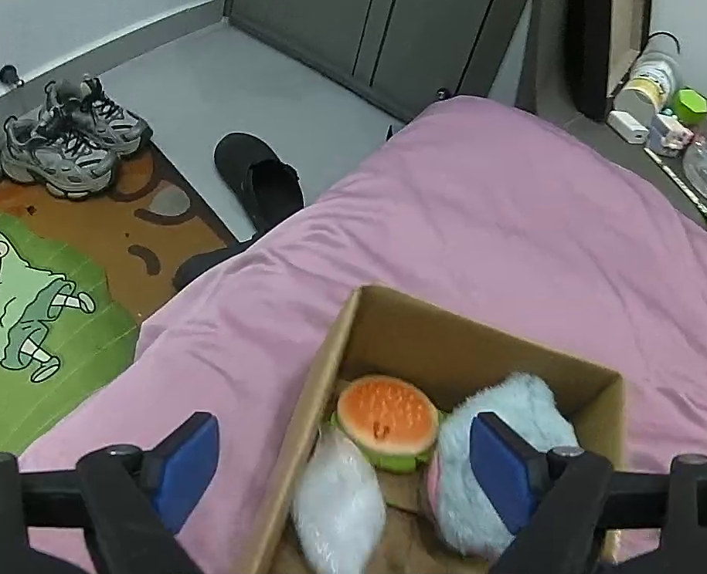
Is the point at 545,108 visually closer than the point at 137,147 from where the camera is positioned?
Yes

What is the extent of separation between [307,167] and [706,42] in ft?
2.67

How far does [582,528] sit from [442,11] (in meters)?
1.20

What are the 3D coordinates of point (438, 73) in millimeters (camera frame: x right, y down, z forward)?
(187, -468, 1193)

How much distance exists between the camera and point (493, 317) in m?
0.41

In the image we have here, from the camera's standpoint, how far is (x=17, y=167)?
93.8 centimetres

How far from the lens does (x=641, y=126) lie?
2.174 ft

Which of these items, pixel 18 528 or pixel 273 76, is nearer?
pixel 18 528

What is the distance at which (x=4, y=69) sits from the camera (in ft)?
3.23

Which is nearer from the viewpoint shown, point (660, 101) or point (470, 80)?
point (660, 101)

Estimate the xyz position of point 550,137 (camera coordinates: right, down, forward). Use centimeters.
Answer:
(20.0, -15.1, 54.7)

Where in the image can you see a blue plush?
(464,494)

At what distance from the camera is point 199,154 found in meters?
1.11

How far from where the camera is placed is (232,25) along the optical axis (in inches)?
56.69

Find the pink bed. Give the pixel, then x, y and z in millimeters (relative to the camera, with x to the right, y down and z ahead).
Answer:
(508,235), at (124, -41, 452)

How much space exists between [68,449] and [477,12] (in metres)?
1.07

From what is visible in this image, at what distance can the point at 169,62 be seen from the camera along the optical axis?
1.29 metres

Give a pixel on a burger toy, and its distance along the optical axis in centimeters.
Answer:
(388, 413), 31.1 centimeters

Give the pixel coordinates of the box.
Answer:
(330, 359)

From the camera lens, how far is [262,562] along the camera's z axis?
20.3 centimetres

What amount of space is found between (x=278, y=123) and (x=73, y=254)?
1.777 ft

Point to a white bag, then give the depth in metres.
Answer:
(338, 505), 0.262 metres
